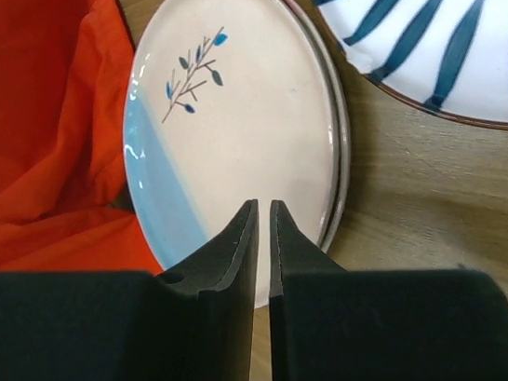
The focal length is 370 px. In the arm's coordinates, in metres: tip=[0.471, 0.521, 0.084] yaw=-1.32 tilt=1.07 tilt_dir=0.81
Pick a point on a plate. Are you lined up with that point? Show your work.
Plate: at (457, 23)
Spot straight below the gripper: (325, 199)
Error right in the picture ≈ 0.060 m
Error up in the picture ≈ 0.071 m
Picture right, in the arm's axes = (cos(yaw), sin(yaw)) = (cos(-1.32), sin(-1.32)) = (0.248, -0.969)
Picture up, in the arm's axes = (-sin(yaw), cos(yaw)) = (0.969, 0.248)
Move = error right · picture right + error up · picture up = 0.060 · (0.248, -0.969) + 0.071 · (0.969, 0.248) = (0.084, -0.041) m
Target = tip + move = (0.471, 0.521) + (0.084, -0.041) = (0.555, 0.480) m
Length of the move = √(0.084² + (-0.041)²) = 0.093 m
Lined up (within 0.02 m)? 0.093 ≥ 0.02, so no
